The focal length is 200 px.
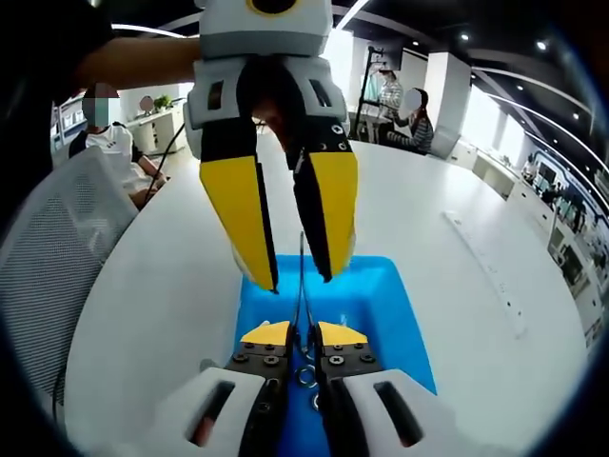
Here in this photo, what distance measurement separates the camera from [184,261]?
20.1 cm

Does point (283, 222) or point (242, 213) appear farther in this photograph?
point (283, 222)

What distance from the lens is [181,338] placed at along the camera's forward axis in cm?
13.5

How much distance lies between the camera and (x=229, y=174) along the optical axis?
0.064m

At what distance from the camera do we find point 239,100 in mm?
73

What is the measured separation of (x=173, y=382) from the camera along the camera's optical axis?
102 mm

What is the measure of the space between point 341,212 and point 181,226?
0.834 ft

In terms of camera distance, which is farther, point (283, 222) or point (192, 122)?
point (283, 222)

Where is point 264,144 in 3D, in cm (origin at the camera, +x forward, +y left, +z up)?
(54.9, 12.5, 26.4)

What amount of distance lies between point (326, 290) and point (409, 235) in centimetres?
17.7

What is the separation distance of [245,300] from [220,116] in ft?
0.365

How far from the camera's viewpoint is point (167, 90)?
2.648 meters

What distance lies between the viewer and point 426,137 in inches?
59.87

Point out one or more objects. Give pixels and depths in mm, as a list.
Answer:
- tweezers (303,271): 157 mm

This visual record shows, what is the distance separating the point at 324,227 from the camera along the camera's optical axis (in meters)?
0.075

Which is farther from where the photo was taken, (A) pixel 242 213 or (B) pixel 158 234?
(B) pixel 158 234

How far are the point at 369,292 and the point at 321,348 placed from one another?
112 mm

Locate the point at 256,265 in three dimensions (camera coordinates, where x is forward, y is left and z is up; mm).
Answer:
(67, 17, -11)
